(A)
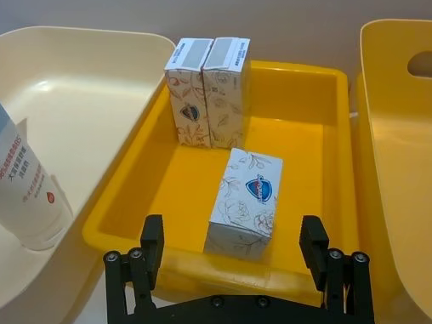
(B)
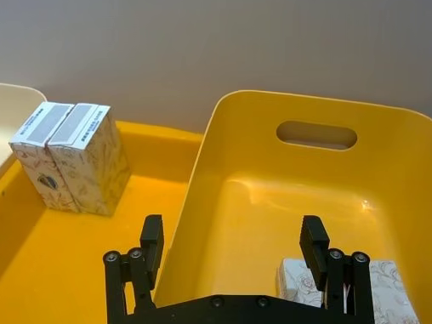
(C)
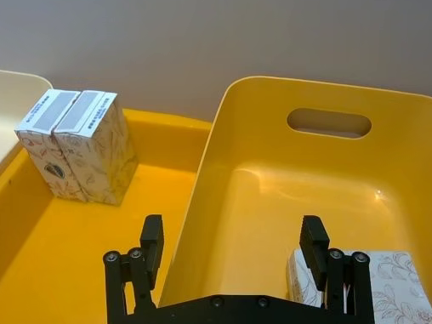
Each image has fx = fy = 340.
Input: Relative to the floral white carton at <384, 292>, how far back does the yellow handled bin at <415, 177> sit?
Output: ~7 cm
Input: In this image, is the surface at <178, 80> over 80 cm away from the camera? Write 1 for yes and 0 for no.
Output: 0
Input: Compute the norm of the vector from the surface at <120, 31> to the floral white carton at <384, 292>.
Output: ~32 cm
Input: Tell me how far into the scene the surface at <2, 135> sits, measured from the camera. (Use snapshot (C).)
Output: ~41 cm
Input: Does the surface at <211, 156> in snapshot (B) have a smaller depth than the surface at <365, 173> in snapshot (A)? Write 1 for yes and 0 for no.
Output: 0
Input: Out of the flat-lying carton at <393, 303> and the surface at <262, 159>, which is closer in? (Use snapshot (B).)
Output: the flat-lying carton at <393, 303>
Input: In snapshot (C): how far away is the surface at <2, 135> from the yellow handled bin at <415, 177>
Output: ~47 cm
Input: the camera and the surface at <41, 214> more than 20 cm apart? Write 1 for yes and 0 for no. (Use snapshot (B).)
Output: 1
